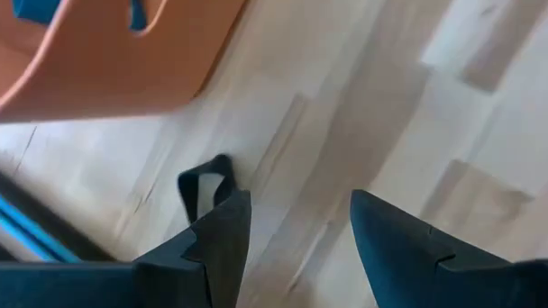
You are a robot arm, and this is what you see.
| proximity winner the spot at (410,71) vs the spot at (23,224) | spot at (410,71) |
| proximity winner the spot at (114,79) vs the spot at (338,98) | spot at (114,79) |
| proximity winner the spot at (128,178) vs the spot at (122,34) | spot at (122,34) |
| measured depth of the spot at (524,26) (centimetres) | 15.5 |
